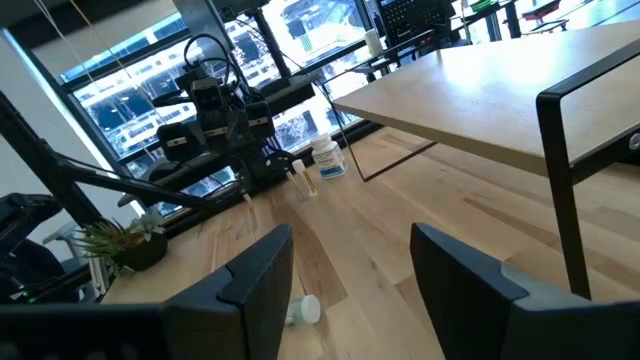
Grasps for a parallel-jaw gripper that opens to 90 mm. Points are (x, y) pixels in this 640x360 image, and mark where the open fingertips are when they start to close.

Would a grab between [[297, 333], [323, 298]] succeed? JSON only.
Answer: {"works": true}

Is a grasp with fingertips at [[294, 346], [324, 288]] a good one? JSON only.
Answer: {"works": true}

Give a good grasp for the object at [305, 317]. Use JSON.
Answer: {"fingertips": [[285, 331], [328, 299]]}

